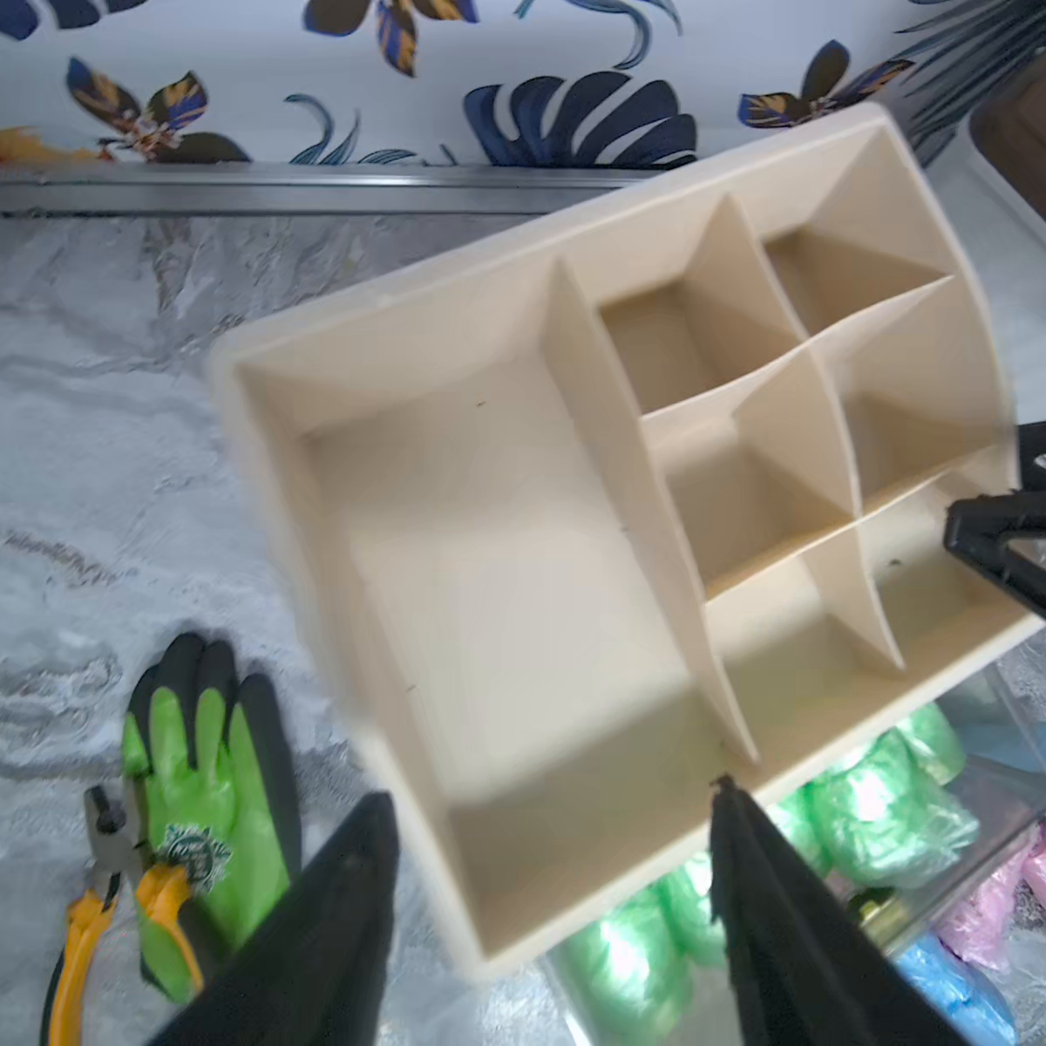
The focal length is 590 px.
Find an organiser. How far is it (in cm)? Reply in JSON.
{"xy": [505, 560], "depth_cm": 18.5}
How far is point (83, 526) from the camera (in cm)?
38.5
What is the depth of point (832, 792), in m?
0.220
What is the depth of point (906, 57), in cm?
45.0
